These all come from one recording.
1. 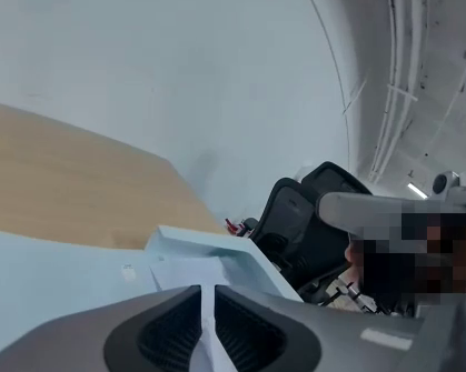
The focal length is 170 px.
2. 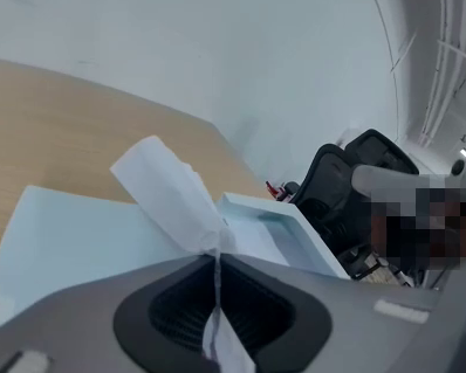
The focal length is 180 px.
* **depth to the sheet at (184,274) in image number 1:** 0.228 m
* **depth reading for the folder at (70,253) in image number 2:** 0.151 m
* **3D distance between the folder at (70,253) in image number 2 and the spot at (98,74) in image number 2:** 0.661 m
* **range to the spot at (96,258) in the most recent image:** 0.167 m
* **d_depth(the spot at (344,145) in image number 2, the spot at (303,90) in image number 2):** 0.587 m
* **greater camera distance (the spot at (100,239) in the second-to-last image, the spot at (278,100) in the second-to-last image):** the spot at (278,100) in the second-to-last image
